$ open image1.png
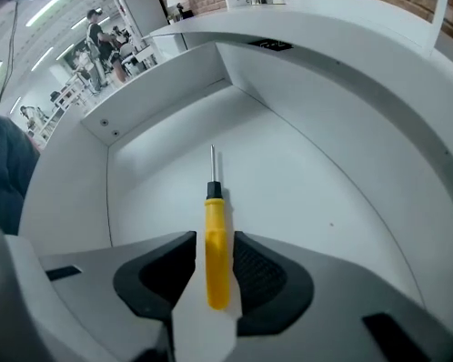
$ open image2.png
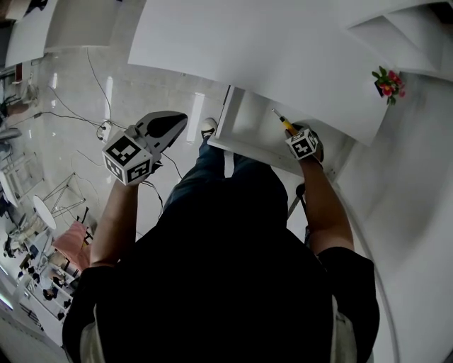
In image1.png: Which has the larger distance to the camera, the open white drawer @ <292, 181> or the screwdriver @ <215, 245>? The open white drawer.
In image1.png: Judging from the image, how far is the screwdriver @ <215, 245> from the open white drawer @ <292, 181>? 98 mm.
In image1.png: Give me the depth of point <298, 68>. 98 mm.
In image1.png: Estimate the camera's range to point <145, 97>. 205 mm.
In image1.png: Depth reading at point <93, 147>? 190 mm.
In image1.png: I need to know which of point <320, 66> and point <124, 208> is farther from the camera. Point <320, 66>.
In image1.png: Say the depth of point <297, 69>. 101 mm.
